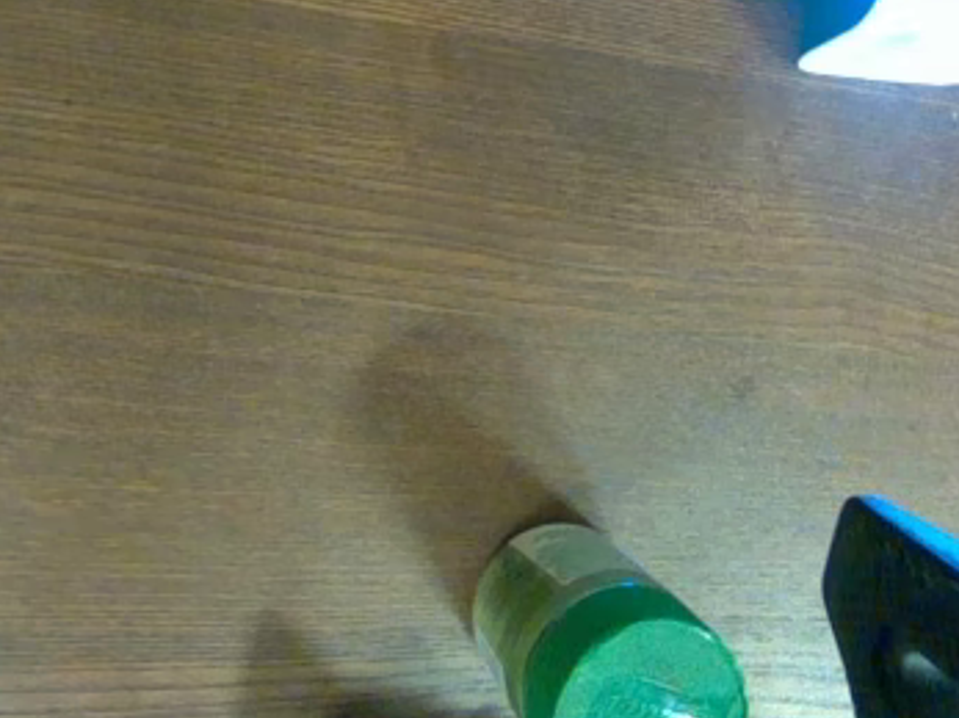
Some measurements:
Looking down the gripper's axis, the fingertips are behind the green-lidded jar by 12 centimeters.
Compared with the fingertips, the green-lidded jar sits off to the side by 7 centimeters to the right.
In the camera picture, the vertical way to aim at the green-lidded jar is down.
